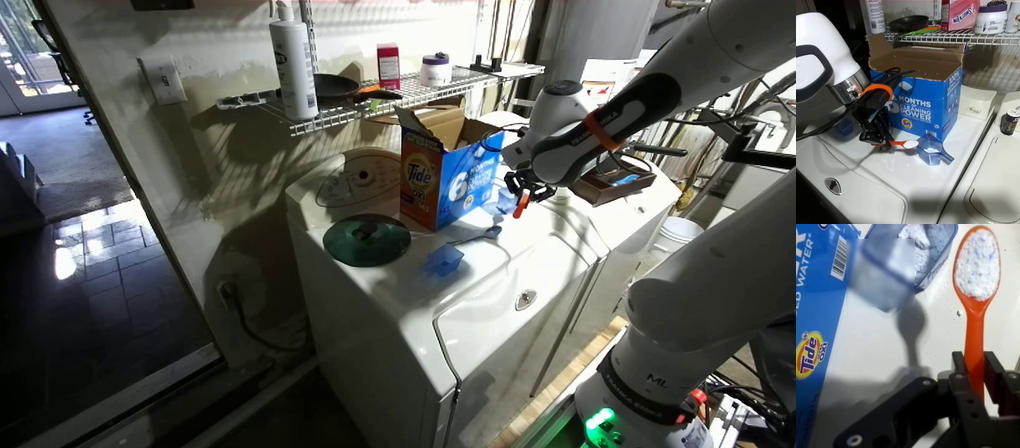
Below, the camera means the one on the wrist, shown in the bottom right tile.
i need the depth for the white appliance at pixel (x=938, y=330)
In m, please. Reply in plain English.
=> Looking through the camera, the white appliance at pixel (x=938, y=330) is about 0.260m away.
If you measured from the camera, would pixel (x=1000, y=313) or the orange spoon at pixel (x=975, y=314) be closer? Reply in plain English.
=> Between pixel (x=1000, y=313) and the orange spoon at pixel (x=975, y=314), the one more in the foreground is the orange spoon at pixel (x=975, y=314).
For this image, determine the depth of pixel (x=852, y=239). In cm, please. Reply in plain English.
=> The distance from the camera to pixel (x=852, y=239) is 24.7cm.
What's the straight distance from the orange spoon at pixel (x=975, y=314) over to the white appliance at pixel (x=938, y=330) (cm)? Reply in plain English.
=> The orange spoon at pixel (x=975, y=314) and the white appliance at pixel (x=938, y=330) sit about 10.8cm from each other.
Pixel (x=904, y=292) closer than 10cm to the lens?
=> No.
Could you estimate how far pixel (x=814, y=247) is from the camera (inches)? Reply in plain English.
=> Measured from the camera, pixel (x=814, y=247) is 7.6in away.
